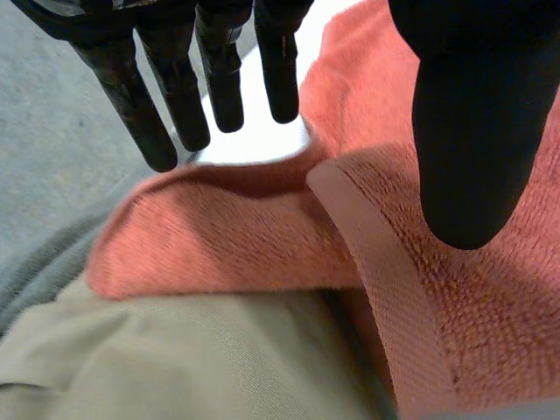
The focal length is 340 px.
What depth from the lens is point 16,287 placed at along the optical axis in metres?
0.26

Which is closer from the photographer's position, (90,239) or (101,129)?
(90,239)

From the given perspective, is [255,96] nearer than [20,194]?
Yes

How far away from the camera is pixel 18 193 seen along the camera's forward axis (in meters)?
0.52

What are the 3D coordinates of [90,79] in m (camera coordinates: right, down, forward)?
(-0.290, -0.204, 0.518)

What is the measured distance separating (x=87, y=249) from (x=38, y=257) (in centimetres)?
4.3

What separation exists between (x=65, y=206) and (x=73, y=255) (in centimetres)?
33.1

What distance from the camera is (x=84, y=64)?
20.04 inches

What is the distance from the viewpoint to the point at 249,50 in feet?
2.05

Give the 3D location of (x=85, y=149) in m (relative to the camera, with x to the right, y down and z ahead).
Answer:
(-0.311, -0.102, 0.543)

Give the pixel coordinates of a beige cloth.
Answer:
[176, 359]

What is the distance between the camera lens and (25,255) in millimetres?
285

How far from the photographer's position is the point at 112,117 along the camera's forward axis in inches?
21.58

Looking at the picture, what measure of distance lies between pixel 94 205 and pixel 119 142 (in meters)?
0.26

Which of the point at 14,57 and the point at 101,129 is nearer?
the point at 14,57

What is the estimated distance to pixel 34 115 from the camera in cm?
49.7

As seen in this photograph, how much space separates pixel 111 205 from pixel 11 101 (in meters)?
0.30

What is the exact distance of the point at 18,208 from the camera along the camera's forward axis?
1.707 ft
